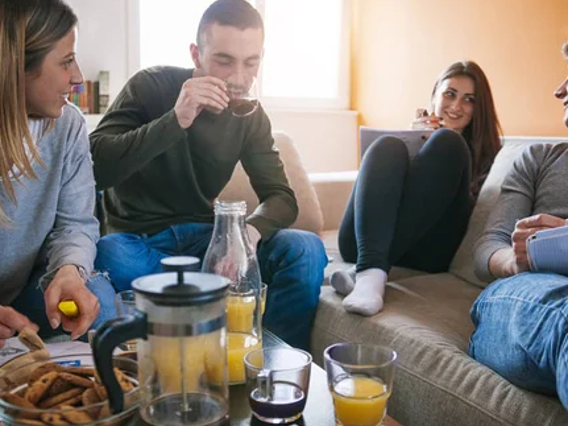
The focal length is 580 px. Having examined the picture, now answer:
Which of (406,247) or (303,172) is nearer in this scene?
(406,247)

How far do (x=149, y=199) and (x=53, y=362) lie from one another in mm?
1026

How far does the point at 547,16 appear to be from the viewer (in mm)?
2839

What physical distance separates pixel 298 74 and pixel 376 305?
3.29 meters

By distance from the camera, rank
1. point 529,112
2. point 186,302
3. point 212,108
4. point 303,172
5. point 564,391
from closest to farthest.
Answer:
point 186,302 < point 564,391 < point 212,108 < point 303,172 < point 529,112

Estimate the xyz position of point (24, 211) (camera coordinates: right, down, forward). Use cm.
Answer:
(-59, 0, 132)

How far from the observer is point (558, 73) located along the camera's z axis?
9.21ft

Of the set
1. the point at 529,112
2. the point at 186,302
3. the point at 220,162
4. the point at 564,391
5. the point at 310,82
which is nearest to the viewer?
the point at 186,302

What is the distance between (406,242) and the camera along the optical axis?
69.9 inches

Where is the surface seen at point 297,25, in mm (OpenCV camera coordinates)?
(101, -1432, 4443)

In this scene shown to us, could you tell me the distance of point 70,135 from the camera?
1.40 meters

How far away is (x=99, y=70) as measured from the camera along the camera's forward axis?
12.6ft

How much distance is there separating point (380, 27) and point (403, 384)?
3.48m

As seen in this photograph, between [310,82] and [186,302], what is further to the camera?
[310,82]

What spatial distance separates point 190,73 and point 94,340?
141 cm

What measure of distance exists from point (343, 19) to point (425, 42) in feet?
3.13

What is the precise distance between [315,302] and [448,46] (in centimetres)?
248

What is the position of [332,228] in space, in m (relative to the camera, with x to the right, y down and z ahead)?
(0.22, 0.07, 2.63)

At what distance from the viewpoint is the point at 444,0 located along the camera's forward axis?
11.8ft

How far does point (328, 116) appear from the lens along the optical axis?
4506 millimetres

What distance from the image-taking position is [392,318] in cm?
146

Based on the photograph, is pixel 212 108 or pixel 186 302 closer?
pixel 186 302

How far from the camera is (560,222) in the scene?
1.33m
